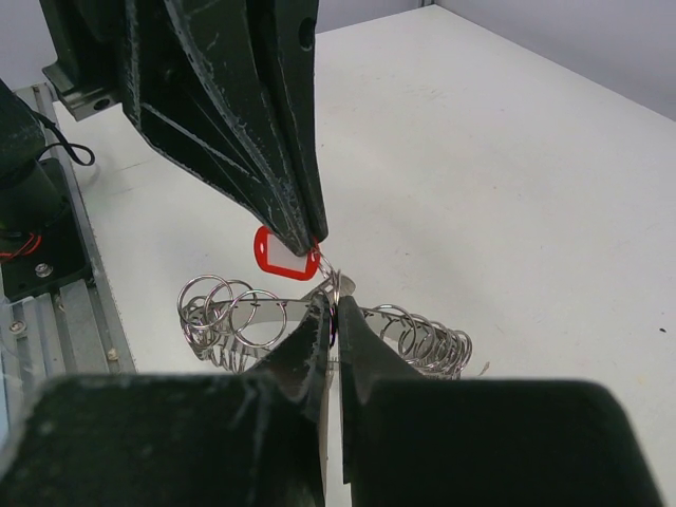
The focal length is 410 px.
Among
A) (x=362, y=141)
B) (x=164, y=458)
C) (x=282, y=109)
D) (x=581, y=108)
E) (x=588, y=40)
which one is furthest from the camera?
(x=588, y=40)

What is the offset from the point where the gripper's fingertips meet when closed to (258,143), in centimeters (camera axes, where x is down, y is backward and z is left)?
(-5.3, 2.1, 2.4)

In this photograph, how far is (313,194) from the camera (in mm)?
154

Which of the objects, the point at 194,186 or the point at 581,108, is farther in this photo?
the point at 581,108

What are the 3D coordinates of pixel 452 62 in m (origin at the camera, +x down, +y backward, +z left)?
(-0.306, -0.645, -0.179)

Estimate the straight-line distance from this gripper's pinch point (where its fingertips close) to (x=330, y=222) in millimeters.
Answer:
277

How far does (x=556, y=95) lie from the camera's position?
1.896 feet

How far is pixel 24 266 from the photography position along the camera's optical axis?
378mm

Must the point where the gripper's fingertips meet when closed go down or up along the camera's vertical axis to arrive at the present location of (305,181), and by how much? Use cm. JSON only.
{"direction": "up", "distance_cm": 4.5}

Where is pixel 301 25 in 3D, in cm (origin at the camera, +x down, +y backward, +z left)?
(-6.8, -12.0, 1.1)

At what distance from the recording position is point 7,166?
1.114 ft

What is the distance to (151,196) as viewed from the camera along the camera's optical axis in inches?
17.61

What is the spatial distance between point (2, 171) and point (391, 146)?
1.272ft

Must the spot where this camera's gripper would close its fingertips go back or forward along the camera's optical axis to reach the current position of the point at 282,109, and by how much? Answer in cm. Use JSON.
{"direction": "back", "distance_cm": 1.9}

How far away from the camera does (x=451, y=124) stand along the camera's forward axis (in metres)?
0.53

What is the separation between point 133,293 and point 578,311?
392 millimetres

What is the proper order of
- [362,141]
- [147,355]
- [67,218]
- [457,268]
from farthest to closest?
[362,141], [67,218], [457,268], [147,355]

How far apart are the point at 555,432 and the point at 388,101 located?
58.7cm

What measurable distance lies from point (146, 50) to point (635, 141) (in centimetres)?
58.4

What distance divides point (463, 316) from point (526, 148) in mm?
266

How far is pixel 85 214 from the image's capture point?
431 millimetres

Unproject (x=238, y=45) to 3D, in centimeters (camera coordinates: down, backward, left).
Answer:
(-5.5, -10.7, 2.7)

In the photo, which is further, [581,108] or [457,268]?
[581,108]

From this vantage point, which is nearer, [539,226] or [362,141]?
[539,226]

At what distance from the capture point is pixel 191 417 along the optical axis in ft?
0.11

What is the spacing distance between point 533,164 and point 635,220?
0.396 ft

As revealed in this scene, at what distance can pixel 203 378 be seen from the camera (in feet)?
0.11
